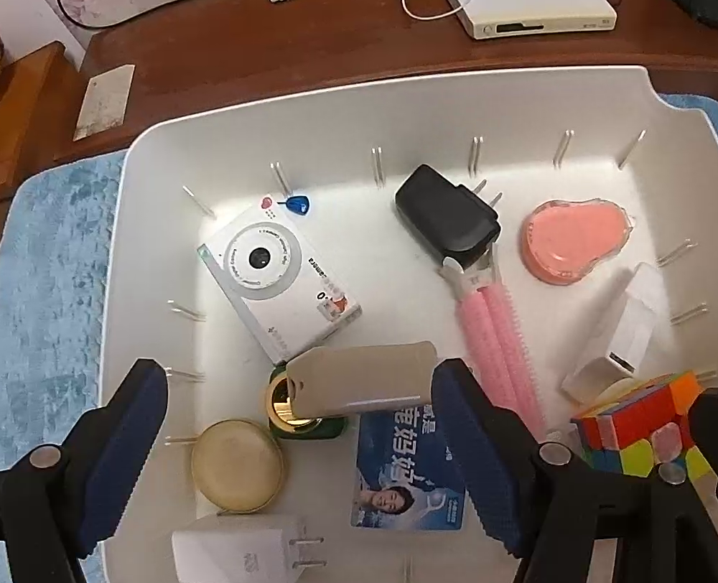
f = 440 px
What depth would a depth sensor at the camera report for the blue card at <409, 479>?

0.19 m.

how far away is pixel <602, 81> from the blue card at <409, 479>

0.22 m.

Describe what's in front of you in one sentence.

Two dark gripper fingers reach over a white plastic bin holding assorted small items, including a white camera, plug adapters, a pink case and a puzzle cube.

Depth of the white bin at <151, 174> minus depth of the point at <359, 378>?

0.03 m.

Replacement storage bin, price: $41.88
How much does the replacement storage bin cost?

The replacement storage bin costs $41.88.

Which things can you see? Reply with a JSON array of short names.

["white bin", "white toy-like camera", "black plug adapter", "pink rounded case", "pink-handled tool", "white plug adapters", "colourful puzzle cube", "beige oblong object", "round yellowish container", "green and gold round object", "blue card with a person's face", "blue cloth", "wooden furniture"]

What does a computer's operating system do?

It manages the computer's hardware and lets other programs run on it.

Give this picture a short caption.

Gripper over a bin of odds and ends

What distance separates pixel <477, 367> from the camera?

0.22 m.

